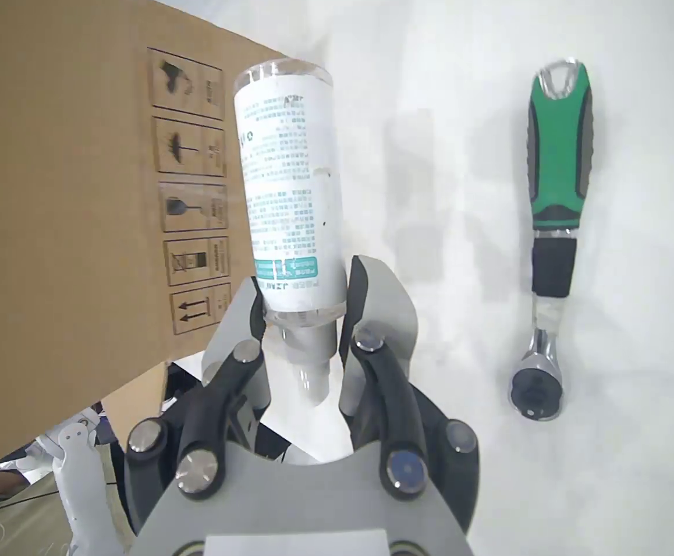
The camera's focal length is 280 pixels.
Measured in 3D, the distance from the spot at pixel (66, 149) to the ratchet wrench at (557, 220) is 10.3 in.
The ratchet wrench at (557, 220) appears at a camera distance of 6.0 in.
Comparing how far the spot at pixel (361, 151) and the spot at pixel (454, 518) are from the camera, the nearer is the spot at pixel (454, 518).
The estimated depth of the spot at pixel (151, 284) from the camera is 7.0 in.
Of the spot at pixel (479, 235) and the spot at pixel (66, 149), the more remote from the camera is the spot at pixel (479, 235).
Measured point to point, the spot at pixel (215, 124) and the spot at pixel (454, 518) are 9.0 in apart.
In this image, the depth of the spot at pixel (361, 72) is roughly 8.6 in.
